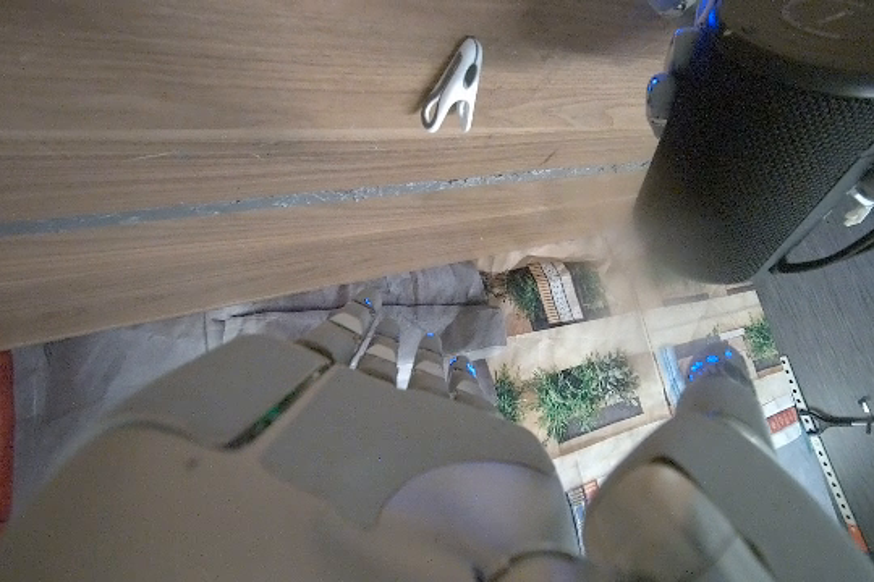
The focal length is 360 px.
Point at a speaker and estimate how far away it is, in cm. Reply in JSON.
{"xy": [810, 78], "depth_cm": 11.6}
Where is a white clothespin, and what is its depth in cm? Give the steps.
Pixel: (453, 89)
Edges: (437, 82), (477, 89)
Size in the image = sqrt((477 - 437)^2 + (89 - 82)^2) = 41 px
True size: about 2.6 cm
Depth = focal length * true size / size in the image = 360 * 2.6 / 41 = 22.8 cm
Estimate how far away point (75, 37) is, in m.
0.153
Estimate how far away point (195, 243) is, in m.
0.323
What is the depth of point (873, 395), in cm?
162.2
